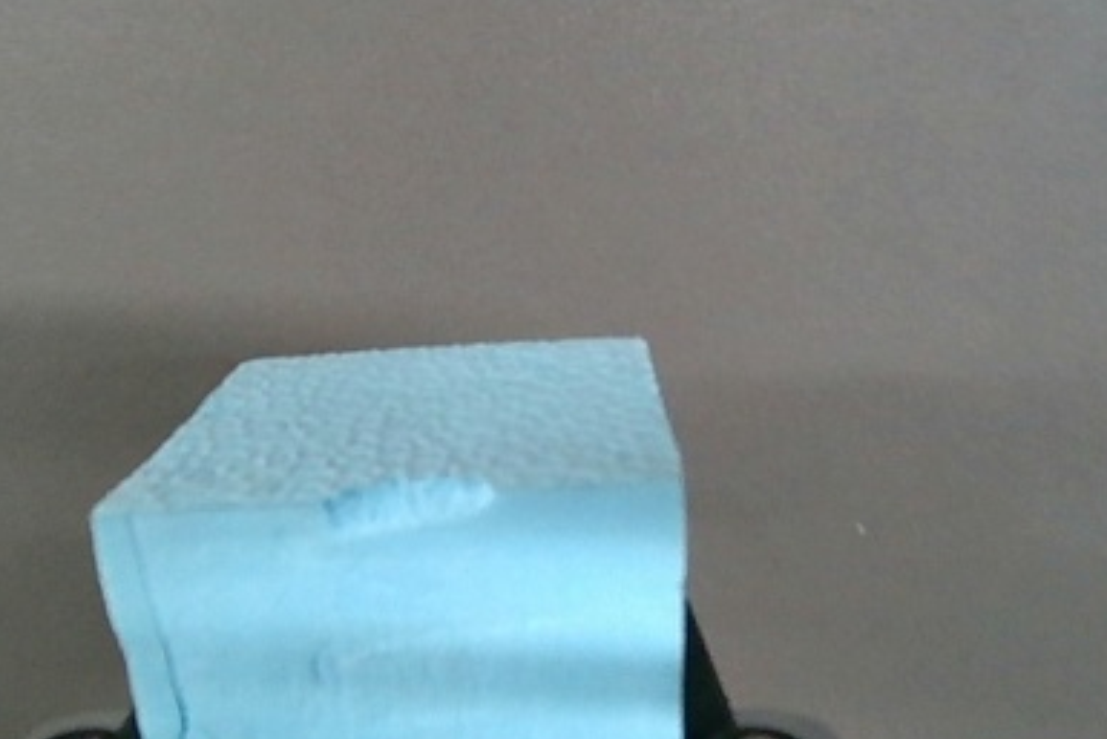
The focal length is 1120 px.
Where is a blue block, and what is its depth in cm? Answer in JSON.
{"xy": [392, 579], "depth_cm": 10.6}
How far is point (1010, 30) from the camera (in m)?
0.271
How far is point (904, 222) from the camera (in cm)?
27.8
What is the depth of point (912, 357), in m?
0.284
